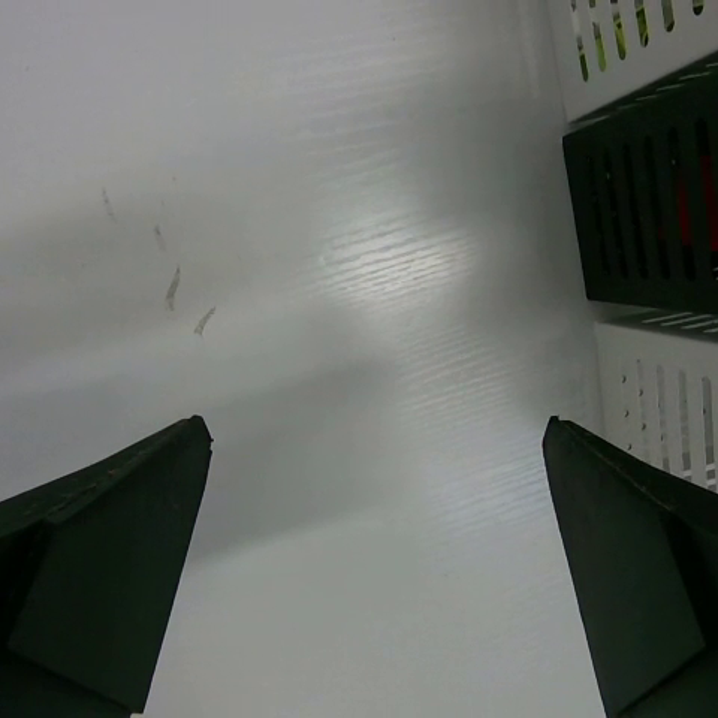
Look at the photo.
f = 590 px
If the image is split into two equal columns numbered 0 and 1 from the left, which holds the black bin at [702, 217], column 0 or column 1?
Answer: column 1
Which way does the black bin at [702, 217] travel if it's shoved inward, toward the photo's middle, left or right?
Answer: left
